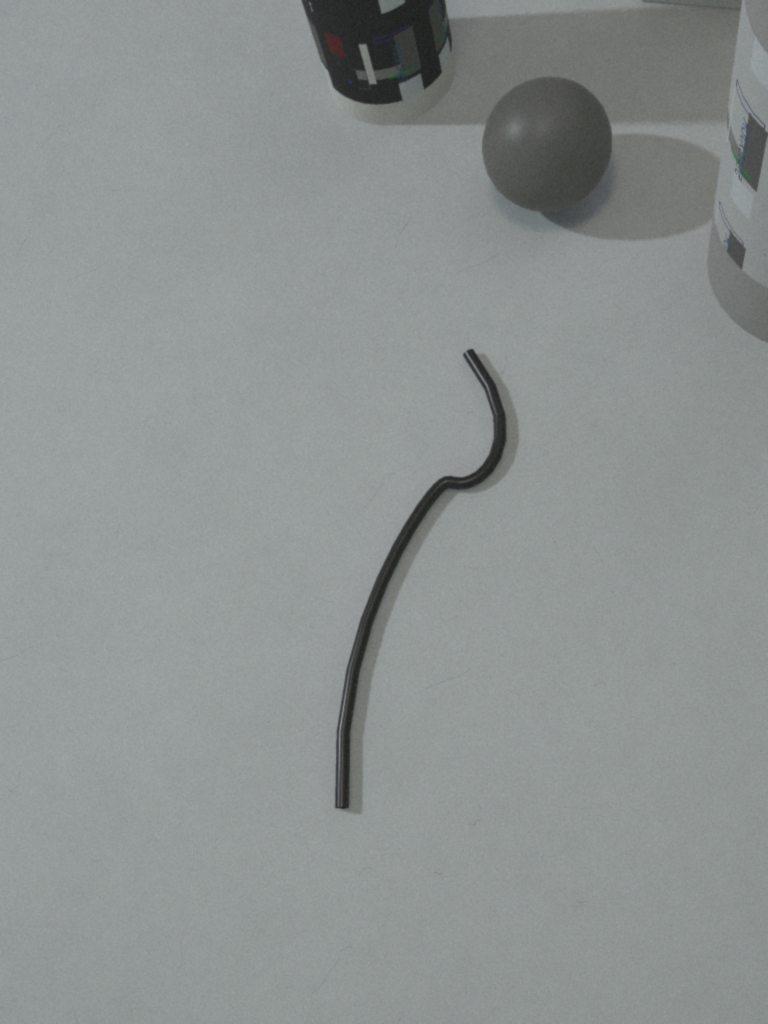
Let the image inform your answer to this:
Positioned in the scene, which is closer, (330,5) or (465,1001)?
(465,1001)

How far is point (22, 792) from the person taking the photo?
483 millimetres

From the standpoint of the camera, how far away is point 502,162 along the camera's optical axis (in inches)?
19.69

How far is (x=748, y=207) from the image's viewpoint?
1.406 feet

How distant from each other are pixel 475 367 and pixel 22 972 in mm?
307

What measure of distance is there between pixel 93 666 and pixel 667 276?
11.81 inches

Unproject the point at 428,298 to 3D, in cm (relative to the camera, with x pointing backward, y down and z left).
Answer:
(-53.1, -9.7, -2.0)

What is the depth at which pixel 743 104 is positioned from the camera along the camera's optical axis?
393 millimetres

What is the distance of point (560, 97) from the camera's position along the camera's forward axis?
489mm

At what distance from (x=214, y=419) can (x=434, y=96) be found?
19.0 centimetres

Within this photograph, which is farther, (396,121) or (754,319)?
(396,121)

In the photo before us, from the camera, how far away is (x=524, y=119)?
1.606ft

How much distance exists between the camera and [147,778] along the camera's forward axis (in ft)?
1.56

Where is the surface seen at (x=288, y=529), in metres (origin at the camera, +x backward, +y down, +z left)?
(-0.503, 0.008, 0.041)

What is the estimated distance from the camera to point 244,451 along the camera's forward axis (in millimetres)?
521

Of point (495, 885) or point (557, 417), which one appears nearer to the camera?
point (495, 885)

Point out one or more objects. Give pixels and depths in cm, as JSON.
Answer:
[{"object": "ball", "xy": [547, 144], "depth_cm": 48.8}]

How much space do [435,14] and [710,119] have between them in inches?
5.29
